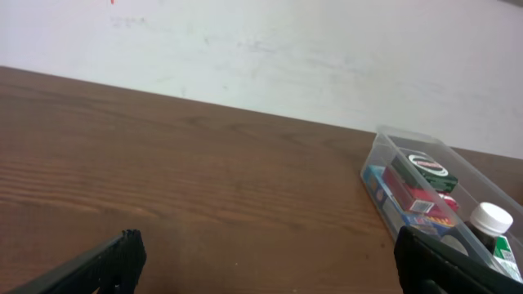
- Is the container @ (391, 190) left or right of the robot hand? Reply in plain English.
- Easy: right.
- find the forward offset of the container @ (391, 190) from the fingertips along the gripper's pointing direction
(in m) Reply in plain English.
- 0.265 m along the approach axis.
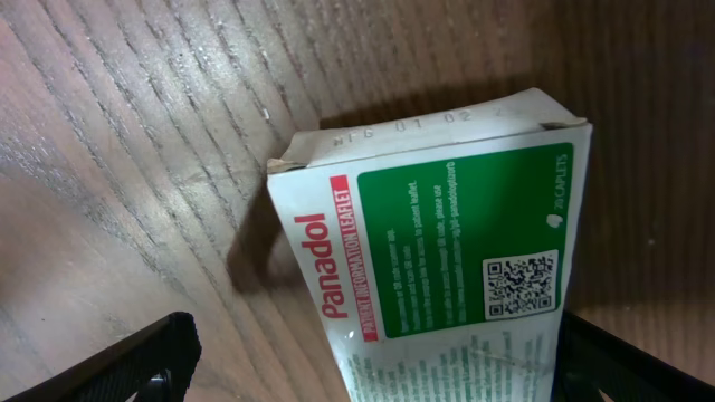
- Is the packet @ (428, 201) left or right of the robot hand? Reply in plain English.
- Easy: right.
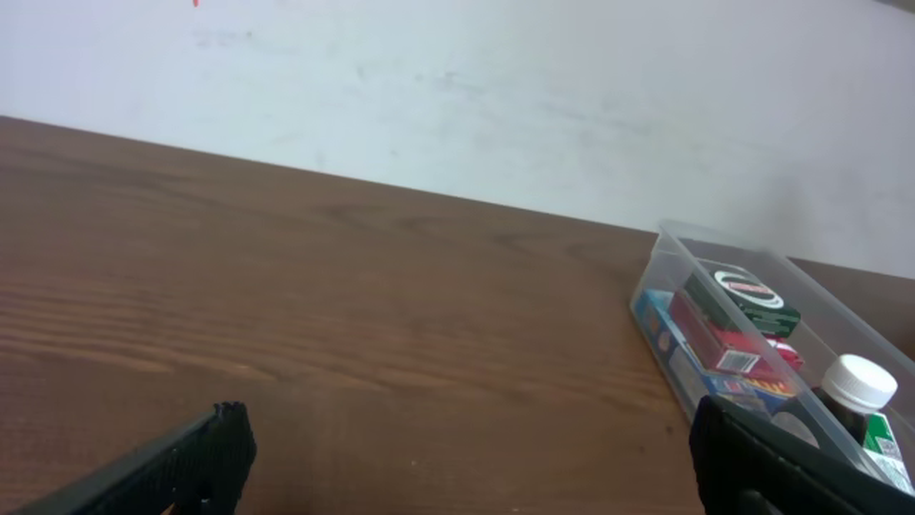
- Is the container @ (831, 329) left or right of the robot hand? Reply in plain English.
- Easy: right.
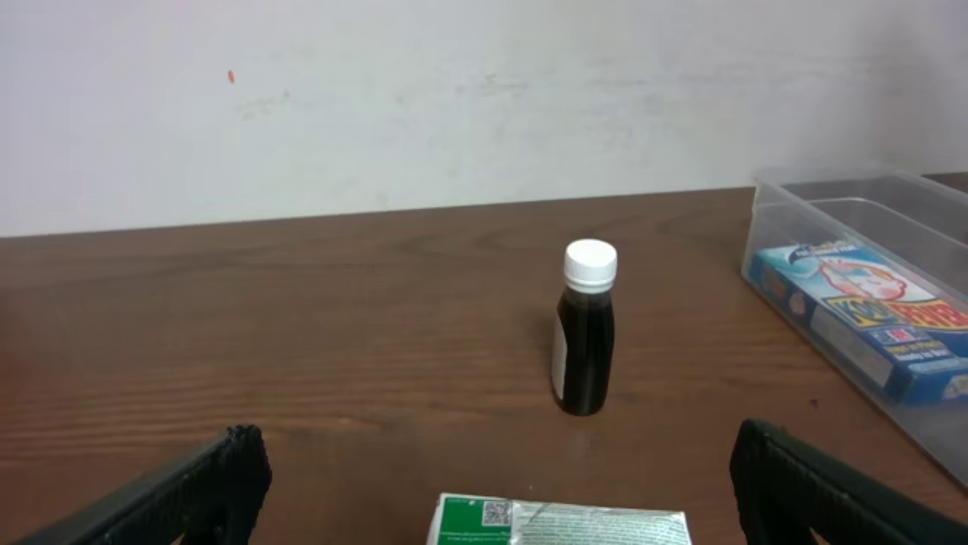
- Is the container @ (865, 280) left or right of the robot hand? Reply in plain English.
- Easy: right.
